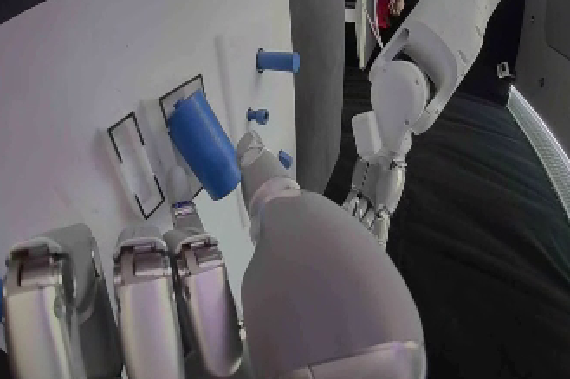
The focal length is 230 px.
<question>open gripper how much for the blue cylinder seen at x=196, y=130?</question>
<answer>3.1 cm</answer>
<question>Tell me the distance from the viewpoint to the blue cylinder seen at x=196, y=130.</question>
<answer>15.0 cm</answer>
